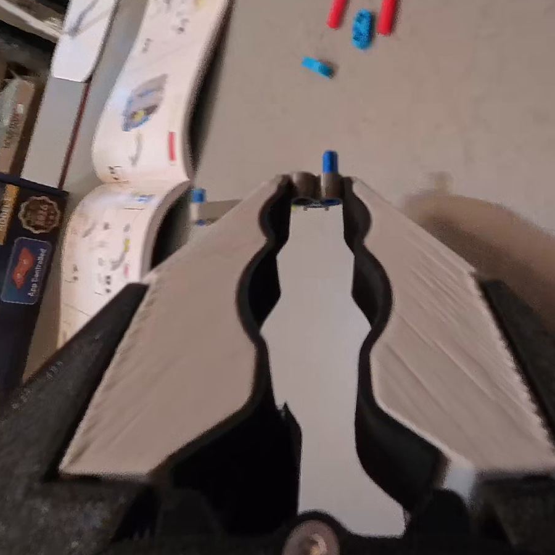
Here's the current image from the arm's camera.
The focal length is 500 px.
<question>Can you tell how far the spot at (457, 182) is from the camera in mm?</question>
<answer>143</answer>
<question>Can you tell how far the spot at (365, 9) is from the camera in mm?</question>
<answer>186</answer>
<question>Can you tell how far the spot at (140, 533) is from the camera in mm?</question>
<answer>65</answer>
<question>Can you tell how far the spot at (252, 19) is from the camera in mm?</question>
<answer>252</answer>
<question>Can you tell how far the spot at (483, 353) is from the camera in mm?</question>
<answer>78</answer>
